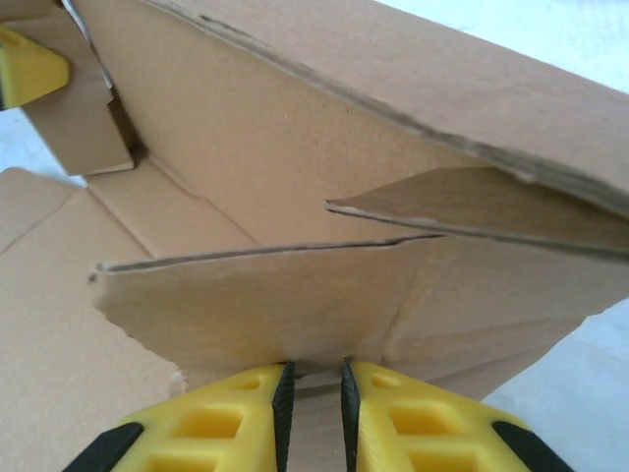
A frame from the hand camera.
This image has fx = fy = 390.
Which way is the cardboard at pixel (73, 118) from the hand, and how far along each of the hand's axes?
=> 15.2 centimetres left; 3.3 centimetres up; 18.1 centimetres forward.
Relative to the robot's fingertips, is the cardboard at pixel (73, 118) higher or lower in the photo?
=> Higher.
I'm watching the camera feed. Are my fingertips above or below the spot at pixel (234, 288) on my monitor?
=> Below.
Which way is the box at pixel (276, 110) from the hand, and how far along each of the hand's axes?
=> 1.3 centimetres left; 5.3 centimetres up; 6.9 centimetres forward.
